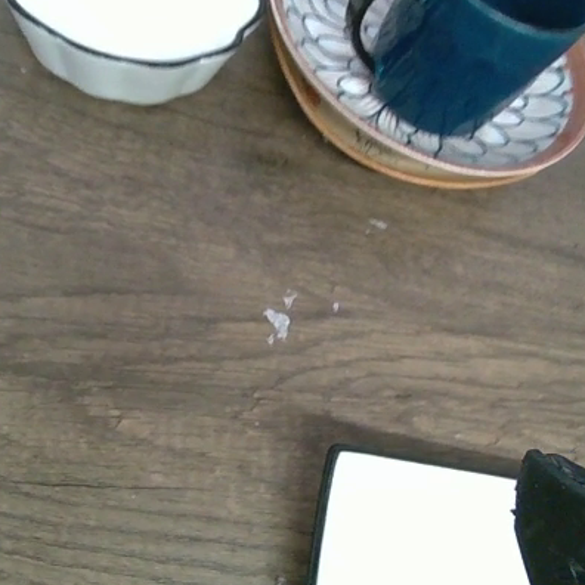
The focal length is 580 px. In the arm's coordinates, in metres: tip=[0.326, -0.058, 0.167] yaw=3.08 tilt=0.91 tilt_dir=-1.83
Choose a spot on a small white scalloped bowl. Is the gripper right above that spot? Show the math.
Small white scalloped bowl: pixel (135, 62)
Spot straight below the gripper: (152, 534)
Error right in the picture ≈ -0.025 m
Error up in the picture ≈ 0.201 m
Picture right, in the arm's axes = (cos(yaw), sin(yaw)) = (cos(3.08), sin(3.08)) = (-0.998, 0.062)
Picture up, in the arm's axes = (-sin(yaw), cos(yaw)) = (-0.062, -0.998)
Move = error right × picture right + error up × picture up = -0.025 × (-0.998, 0.062) + 0.201 × (-0.062, -0.998) = (0.012, -0.202) m
Goal = tip + move = (0.326, -0.058) + (0.012, -0.202) = (0.338, -0.260) m
Distance to move = √(0.012² + (-0.202)²) = 0.202 m
Lined up (within 0.02 m)? 0.202 ≥ 0.02, so no
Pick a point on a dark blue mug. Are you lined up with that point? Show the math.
Dark blue mug: pixel (485, 33)
Spot straight below the gripper: (152, 534)
Error right in the picture ≈ 0.128 m
Error up in the picture ≈ 0.203 m
Picture right, in the arm's axes = (cos(yaw), sin(yaw)) = (cos(3.08), sin(3.08)) = (-0.998, 0.062)
Picture up, in the arm's axes = (-sin(yaw), cos(yaw)) = (-0.062, -0.998)
Move = error right × picture right + error up × picture up = 0.128 × (-0.998, 0.062) + 0.203 × (-0.062, -0.998) = (-0.140, -0.195) m
Goal = tip + move = (0.326, -0.058) + (-0.140, -0.195) = (0.186, -0.253) m
Distance to move = √((-0.140)² + (-0.195)²) = 0.240 m
Lined up (within 0.02 m)? 0.240 ≥ 0.02, so no
